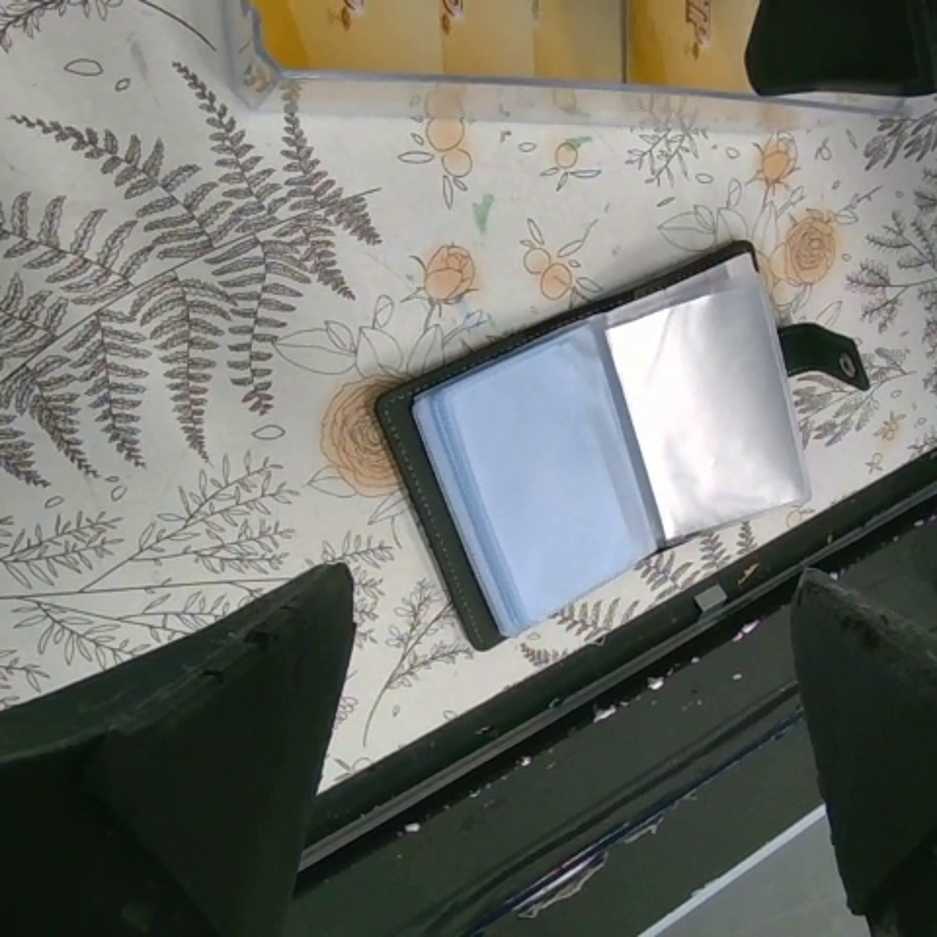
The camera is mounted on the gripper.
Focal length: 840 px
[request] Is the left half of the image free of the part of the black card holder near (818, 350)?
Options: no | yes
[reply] yes
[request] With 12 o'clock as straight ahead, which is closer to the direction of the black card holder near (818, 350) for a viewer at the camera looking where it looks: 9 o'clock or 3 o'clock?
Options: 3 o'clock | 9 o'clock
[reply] 3 o'clock
